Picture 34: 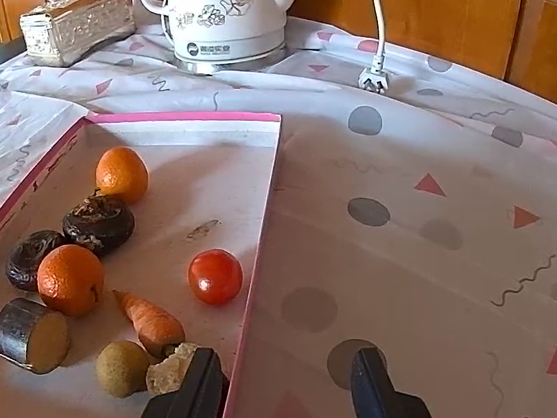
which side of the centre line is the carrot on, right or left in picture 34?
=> left
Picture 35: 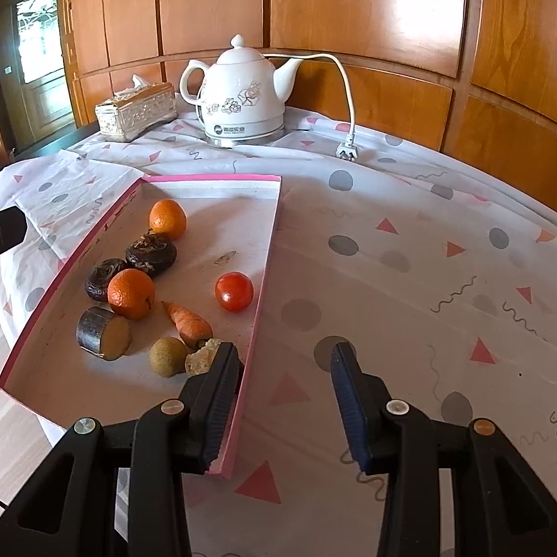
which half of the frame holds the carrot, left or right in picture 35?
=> left
